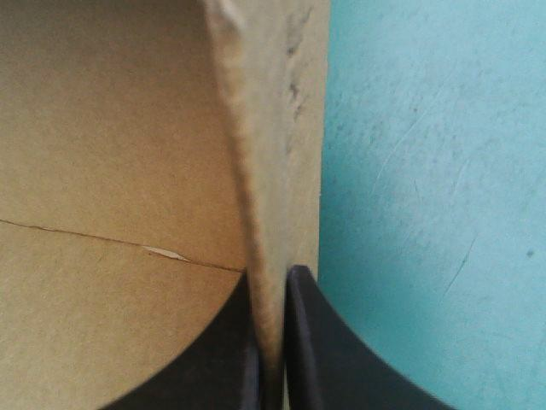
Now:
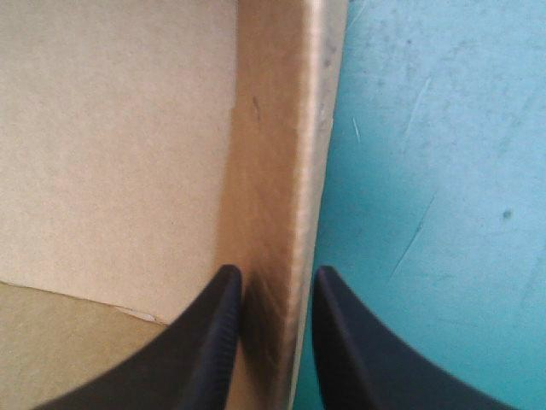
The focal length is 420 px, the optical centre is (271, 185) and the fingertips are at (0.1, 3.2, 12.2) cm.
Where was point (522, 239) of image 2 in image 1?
[543, 272]
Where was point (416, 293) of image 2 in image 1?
[464, 310]
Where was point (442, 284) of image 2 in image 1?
[483, 304]
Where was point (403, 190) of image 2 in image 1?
[452, 232]
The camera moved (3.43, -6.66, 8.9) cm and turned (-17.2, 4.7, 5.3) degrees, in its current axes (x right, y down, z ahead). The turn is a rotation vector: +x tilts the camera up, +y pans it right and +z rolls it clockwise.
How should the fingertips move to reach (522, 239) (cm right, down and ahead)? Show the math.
Match in image 1: (543, 272)
Lens distortion: small
Without the rotation = (543, 272) rotated by (17.2, -4.7, -5.3) degrees = (495, 121)
Parallax in y = 121 - 239 = -118 px
Pixels from centre = 121 - 185 = -64 px
Depth = (focal length * move down - pixels from centre * move ahead) / parallax = (420 * (-6.66) - (-64) * 8.9) / (-118) = (-2797.2 - (-569.6)) / (-118) = -2227.6 / (-118) = 18.9 cm
Right of the camera ~ 11.1 cm
Down from the camera ~ 2.4 cm
Offset = (right, down, depth) - fingertips = (11.1, 2.4, 18.9) - (0.1, 3.2, 12.2) = (11.0, -0.8, 6.7) cm
If I closed now, would that point be between the fingertips? no
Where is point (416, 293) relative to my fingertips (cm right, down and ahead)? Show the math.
Match in image 1: (464, 310)
Lens distortion: small
Without the rotation = (464, 310) rotated by (17.2, -4.7, -5.3) degrees = (422, 163)
Parallax in y = 163 - 293 = -130 px
Pixels from centre = 163 - 185 = -22 px
Depth = (focal length * move down - pixels from centre * move ahead) / parallax = (420 * (-6.66) - (-22) * 8.9) / (-130) = (-2797.2 - (-195.8)) / (-130) = -2601.4 / (-130) = 20.0 cm
Right of the camera = (x - centre x) * depth / focal length = (416 - 271) * 20.0 / 420 = 6.9 cm
Down from the camera = (y - centre y) * depth / focal length = (293 - 185) * 20.0 / 420 = 5.1 cm
Offset = (right, down, depth) - fingertips = (6.9, 5.1, 20.0) - (0.1, 3.2, 12.2) = (6.8, 1.9, 7.8) cm
If I closed now, would that point be between the fingertips? no
